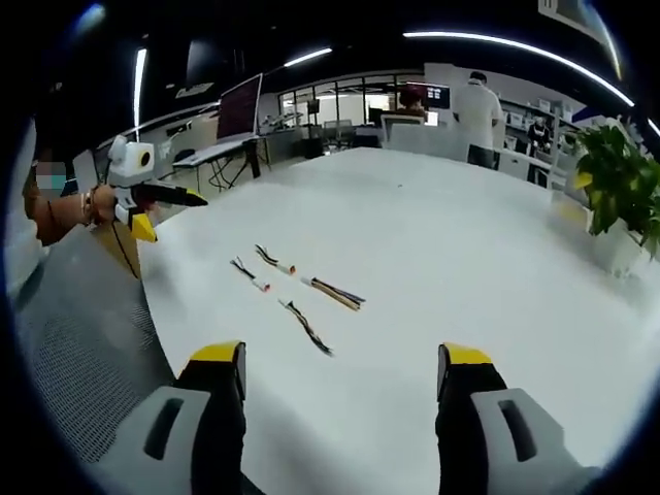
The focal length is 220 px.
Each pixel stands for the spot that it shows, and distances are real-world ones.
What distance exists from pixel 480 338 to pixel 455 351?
12.9cm

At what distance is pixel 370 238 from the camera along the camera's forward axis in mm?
334

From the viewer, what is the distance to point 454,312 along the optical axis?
0.20 metres

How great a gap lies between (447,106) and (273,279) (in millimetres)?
3370

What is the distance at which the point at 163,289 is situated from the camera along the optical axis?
0.845 feet

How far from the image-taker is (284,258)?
0.31 m

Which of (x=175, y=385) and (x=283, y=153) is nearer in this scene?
(x=175, y=385)

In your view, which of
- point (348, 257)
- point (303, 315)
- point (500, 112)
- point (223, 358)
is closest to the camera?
point (223, 358)

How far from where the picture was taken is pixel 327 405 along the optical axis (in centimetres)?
13.9

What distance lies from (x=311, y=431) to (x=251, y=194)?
0.59 meters

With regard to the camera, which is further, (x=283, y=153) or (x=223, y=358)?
(x=283, y=153)

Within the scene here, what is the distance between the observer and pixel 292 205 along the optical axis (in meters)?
0.47

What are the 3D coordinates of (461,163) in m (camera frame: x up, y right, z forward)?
(0.402, 0.581, 0.842)

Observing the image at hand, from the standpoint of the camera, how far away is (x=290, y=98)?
479.1 cm

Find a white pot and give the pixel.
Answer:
(616, 252)

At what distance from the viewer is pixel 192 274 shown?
0.28 metres

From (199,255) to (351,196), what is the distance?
0.34m

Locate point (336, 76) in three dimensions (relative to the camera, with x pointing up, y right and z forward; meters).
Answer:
(4.326, -0.010, 4.202)
